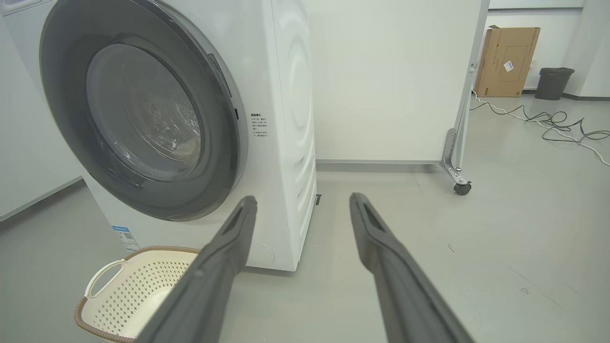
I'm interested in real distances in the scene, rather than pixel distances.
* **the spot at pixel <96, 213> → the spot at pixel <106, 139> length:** 0.758 metres
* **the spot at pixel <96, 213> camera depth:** 1.083 metres
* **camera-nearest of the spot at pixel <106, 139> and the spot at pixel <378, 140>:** the spot at pixel <106, 139>
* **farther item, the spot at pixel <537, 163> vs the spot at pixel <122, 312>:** the spot at pixel <537, 163>
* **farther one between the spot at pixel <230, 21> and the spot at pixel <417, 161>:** the spot at pixel <417, 161>
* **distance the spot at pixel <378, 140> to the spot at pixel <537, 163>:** 0.890 metres
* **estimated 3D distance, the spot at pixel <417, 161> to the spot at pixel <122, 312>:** 1.235 metres
